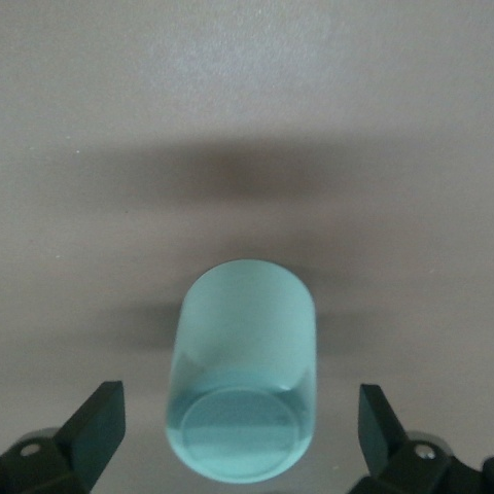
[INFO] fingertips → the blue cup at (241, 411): 2.4 cm
